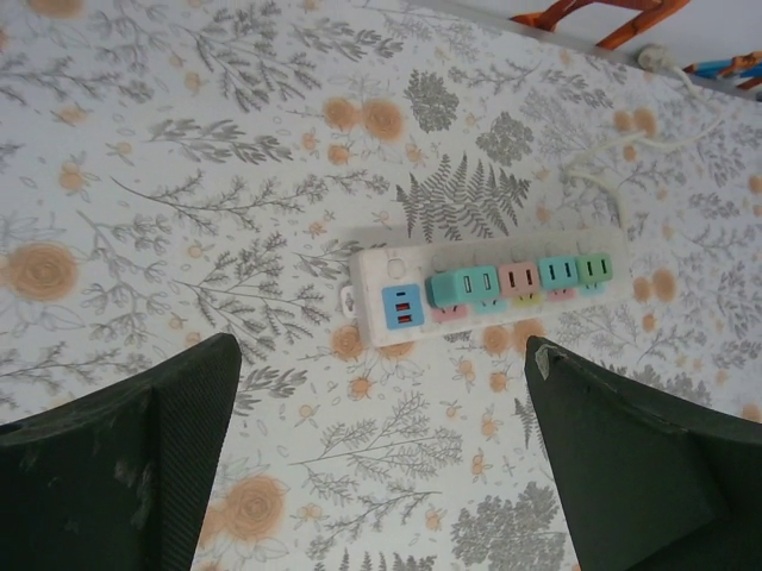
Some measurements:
Taking the point where the gripper's fingers meet when closed as the origin, give the x, y, z location of the power strip in cm along the camera axes, x right, y down, z forward.
Answer:
[1.0, -2.7, 22.7]
Give me the position of the blue outlet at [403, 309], taking the gripper's closed fingertip point as the reference, in cm along the camera axes (x right, y down, z forward).
Answer:
[2.0, 0.0, 22.8]
